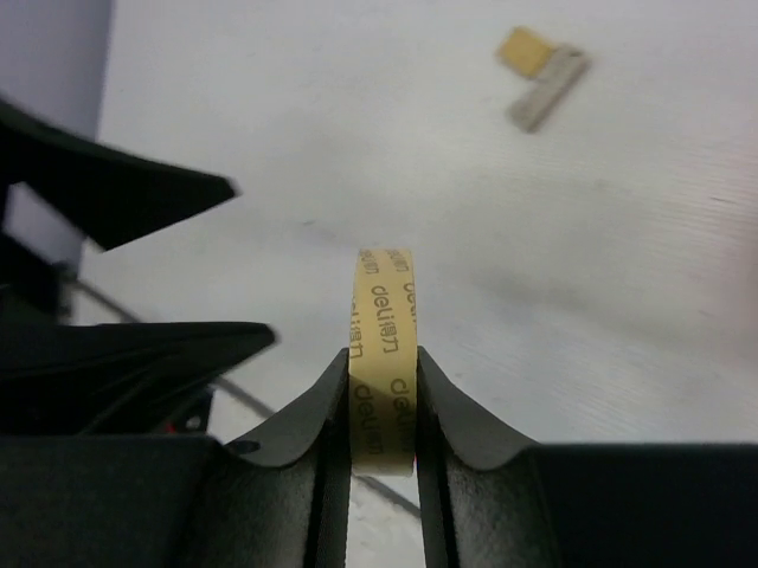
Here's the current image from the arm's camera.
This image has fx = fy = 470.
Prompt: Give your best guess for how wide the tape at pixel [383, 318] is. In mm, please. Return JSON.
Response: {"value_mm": 18}

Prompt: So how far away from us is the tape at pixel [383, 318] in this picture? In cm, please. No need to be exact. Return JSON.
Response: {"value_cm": 13}

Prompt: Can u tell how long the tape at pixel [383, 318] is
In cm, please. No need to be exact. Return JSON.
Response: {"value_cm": 7}

